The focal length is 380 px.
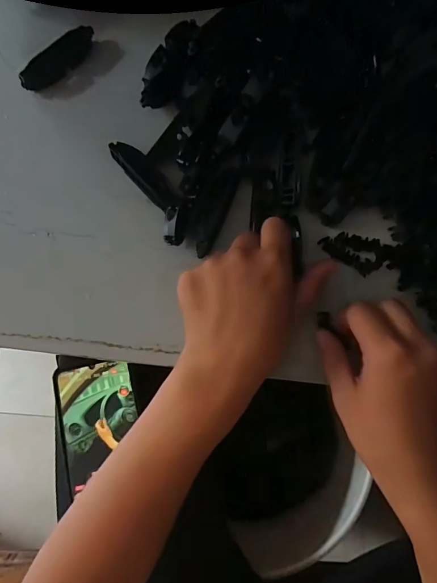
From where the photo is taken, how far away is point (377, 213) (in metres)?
0.311

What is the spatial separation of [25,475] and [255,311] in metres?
0.899

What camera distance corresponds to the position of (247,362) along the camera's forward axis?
0.233 m

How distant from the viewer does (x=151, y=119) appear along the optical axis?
341mm

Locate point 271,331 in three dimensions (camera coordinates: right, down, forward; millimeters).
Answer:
(34, 26, 243)

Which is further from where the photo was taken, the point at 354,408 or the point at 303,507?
the point at 303,507

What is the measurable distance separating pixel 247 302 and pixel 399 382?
0.099 metres

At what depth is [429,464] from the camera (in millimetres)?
211

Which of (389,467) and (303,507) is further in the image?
(303,507)

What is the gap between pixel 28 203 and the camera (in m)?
0.321

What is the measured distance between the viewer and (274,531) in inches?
20.62

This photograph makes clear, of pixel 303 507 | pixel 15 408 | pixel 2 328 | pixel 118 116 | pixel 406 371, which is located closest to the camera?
pixel 406 371

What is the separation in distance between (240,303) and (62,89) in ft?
0.879

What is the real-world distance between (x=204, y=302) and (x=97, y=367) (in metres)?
0.199

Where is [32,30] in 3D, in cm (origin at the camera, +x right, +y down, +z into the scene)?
(-17.7, -24.7, 35.9)

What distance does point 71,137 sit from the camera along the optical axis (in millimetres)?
336

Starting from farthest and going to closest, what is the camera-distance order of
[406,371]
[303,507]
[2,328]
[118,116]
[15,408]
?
1. [15,408]
2. [303,507]
3. [118,116]
4. [2,328]
5. [406,371]

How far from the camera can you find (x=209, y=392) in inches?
9.04

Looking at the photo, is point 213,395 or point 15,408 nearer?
point 213,395

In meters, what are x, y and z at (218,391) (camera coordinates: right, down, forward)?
(0.000, 0.060, 0.230)

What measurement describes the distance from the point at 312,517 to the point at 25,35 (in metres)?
0.679

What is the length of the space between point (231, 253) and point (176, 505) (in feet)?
0.553

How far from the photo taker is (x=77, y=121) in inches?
13.32
